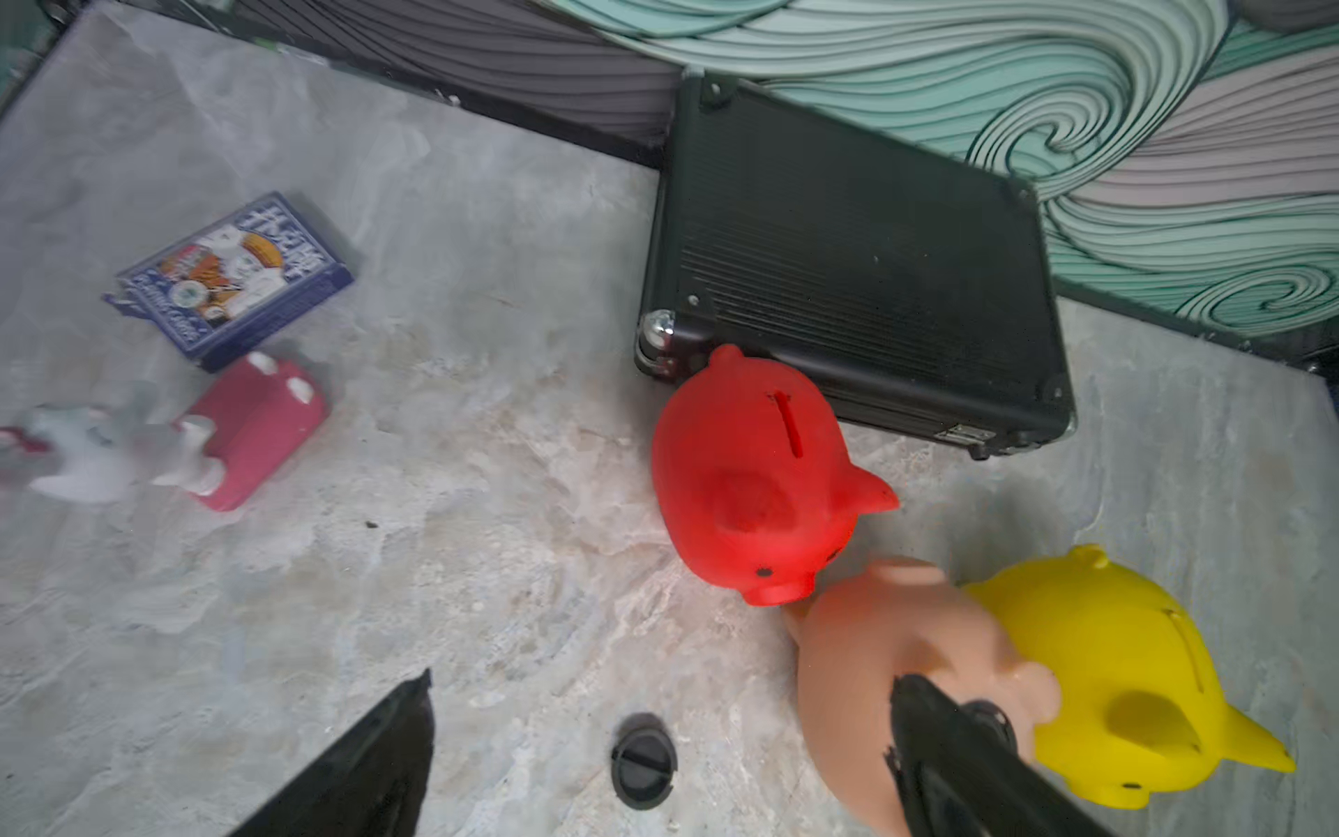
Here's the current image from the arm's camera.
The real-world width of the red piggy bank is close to 107 mm.
